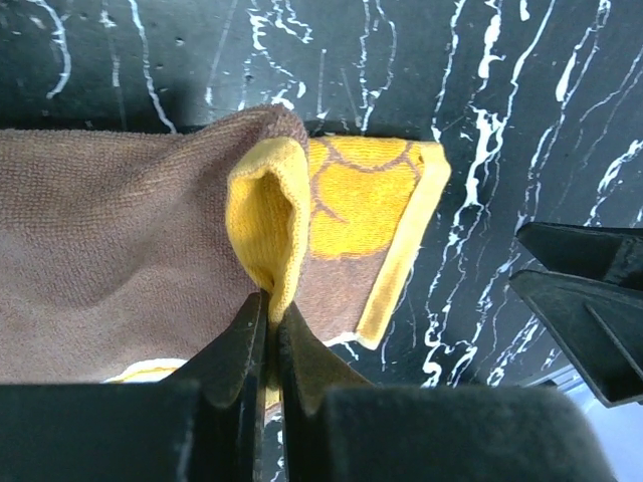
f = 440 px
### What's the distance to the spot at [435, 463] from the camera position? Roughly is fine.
I'd estimate 30 mm.

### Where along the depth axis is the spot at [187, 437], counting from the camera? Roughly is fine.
It's about 35 mm away.

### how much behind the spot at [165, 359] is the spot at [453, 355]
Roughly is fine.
200 mm, approximately.

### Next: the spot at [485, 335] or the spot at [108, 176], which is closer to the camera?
the spot at [108, 176]

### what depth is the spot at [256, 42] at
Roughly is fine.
The spot at [256, 42] sits about 159 mm away.

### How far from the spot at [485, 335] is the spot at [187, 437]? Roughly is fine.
roughly 404 mm

